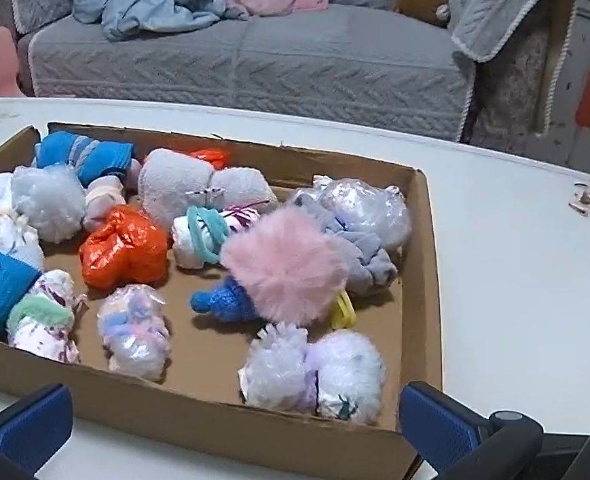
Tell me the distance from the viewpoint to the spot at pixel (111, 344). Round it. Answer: 23 cm
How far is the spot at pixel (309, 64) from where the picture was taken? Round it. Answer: 113 cm
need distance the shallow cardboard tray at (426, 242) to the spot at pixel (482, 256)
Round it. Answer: 11 cm
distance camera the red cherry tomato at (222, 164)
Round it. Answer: no red cherry tomato in this image
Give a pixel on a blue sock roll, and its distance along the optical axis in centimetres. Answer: (2, 293), 23 cm
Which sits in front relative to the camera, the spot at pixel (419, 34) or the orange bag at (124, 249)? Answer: the orange bag at (124, 249)
